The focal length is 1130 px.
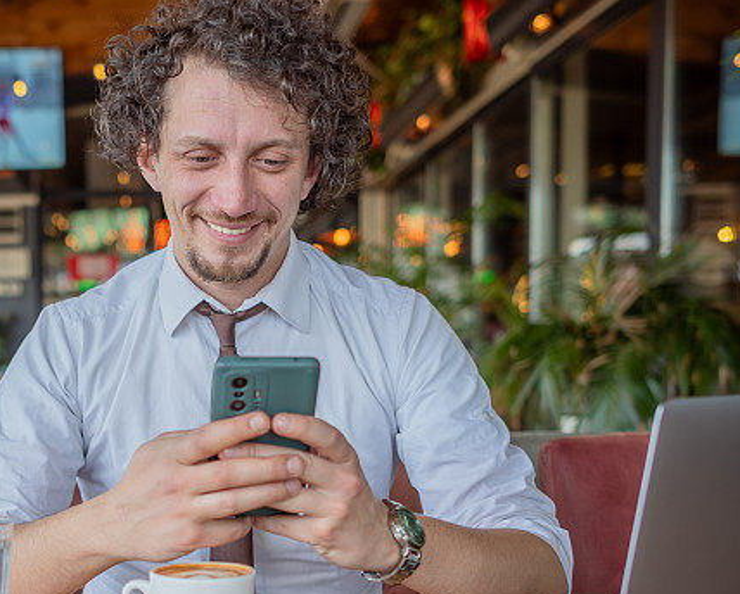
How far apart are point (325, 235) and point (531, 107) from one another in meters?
7.63

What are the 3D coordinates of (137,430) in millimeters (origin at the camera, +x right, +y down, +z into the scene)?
(-336, 195, 1653)

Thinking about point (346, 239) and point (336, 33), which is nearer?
point (336, 33)

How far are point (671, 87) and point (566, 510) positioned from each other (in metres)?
3.26

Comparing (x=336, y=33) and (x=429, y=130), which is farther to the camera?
(x=429, y=130)

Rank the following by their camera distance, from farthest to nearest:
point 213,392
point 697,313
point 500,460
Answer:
point 697,313 → point 500,460 → point 213,392

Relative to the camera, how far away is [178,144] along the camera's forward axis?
1606 mm

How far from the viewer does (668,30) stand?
474 centimetres

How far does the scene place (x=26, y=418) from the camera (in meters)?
1.59

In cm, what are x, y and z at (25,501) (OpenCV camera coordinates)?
(-46, 27, 151)

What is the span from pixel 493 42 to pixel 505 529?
201 inches

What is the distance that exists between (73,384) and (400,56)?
8.79 m

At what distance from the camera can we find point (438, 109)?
27.6 ft

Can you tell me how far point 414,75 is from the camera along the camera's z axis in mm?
9718

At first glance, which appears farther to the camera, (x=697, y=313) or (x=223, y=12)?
(x=697, y=313)

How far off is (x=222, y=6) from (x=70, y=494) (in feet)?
2.48

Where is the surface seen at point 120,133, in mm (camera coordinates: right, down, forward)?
(-401, -261, 1873)

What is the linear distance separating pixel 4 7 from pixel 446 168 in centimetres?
499

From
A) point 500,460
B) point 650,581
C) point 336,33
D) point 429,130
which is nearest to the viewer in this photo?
point 650,581

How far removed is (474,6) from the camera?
6552 mm

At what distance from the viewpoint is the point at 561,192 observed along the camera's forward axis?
6.76 meters

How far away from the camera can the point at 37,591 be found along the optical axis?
1269 millimetres

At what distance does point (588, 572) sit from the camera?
1.90 meters
